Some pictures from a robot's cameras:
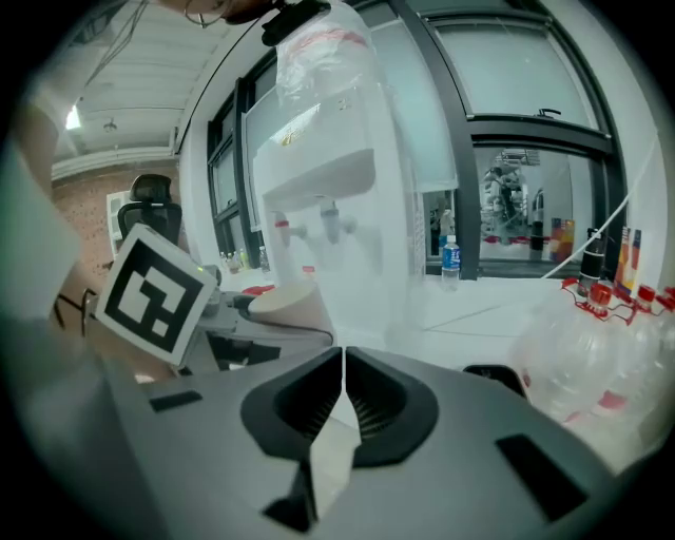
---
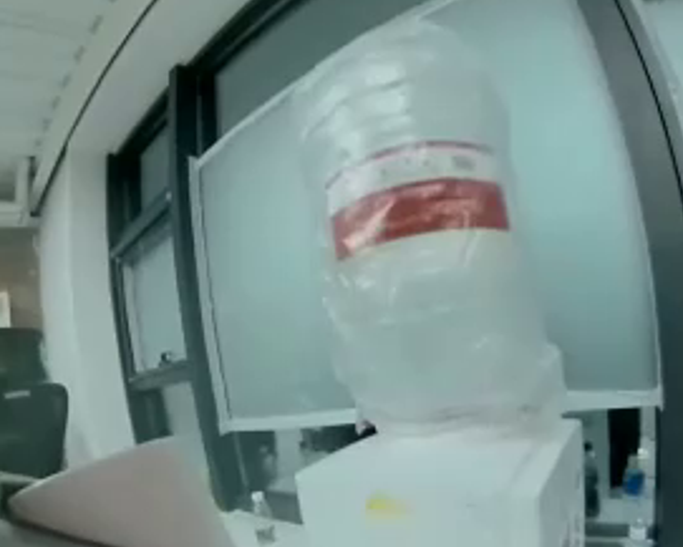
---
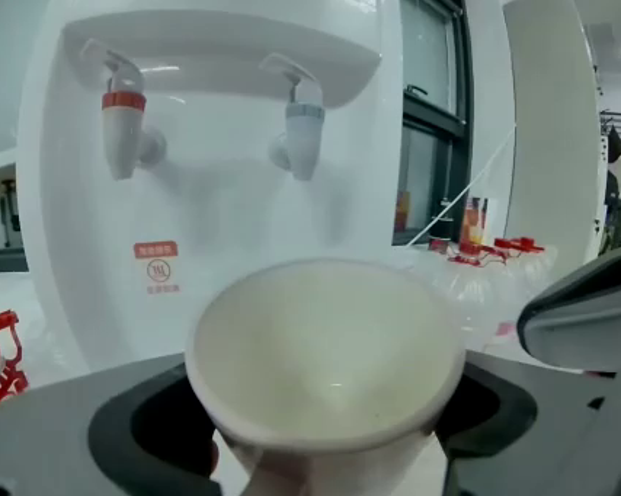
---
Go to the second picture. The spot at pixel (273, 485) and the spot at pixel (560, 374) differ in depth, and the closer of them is the spot at pixel (560, 374).
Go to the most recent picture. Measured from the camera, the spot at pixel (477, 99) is 35.1 in away.
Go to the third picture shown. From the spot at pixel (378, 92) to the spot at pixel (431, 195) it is 51.2 in.
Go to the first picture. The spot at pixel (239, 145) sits 44.9 in from the camera.
